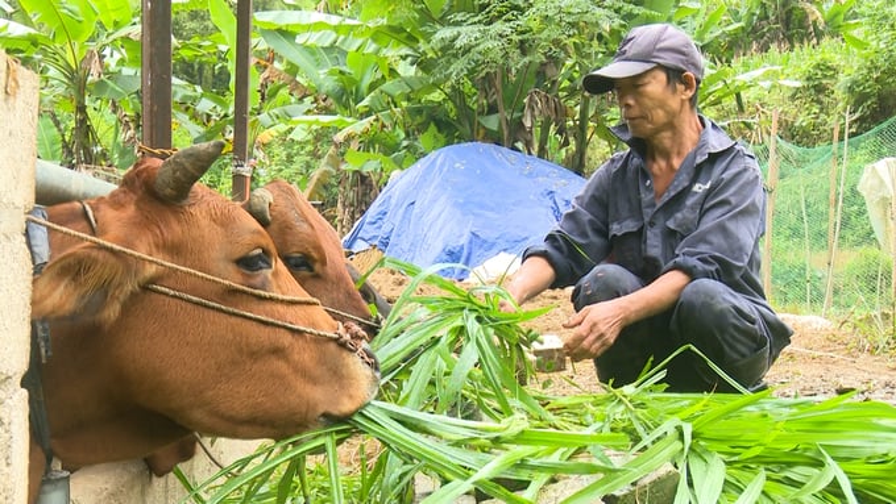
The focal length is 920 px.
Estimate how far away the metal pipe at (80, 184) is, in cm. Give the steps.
Edges: (35, 162), (115, 188)
True size ≈ 23.6 cm
Size in the image = √((115 - 35)² + (188 - 162)²) = 84 px
Distance = focal length · true size / size in the image = 920 · 23.6 / 84 = 258.5 cm
